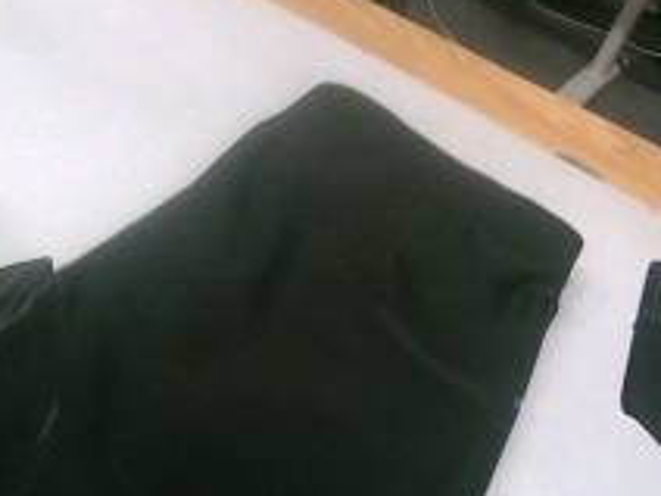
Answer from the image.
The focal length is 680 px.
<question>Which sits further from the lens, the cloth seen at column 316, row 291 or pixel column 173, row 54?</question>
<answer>Between pixel column 173, row 54 and the cloth seen at column 316, row 291, the greater distance from the camera belongs to pixel column 173, row 54.</answer>
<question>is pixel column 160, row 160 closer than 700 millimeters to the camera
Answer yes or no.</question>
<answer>Yes.</answer>
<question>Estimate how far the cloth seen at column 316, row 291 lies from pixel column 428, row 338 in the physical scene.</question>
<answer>The distance of pixel column 428, row 338 from the cloth seen at column 316, row 291 is about 52 millimeters.</answer>
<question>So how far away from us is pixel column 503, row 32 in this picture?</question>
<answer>The camera is separated from pixel column 503, row 32 by 1800 millimeters.</answer>
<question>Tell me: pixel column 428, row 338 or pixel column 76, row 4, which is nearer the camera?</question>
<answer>From the camera's viewpoint, the closer of pixel column 428, row 338 and pixel column 76, row 4 is pixel column 428, row 338.</answer>
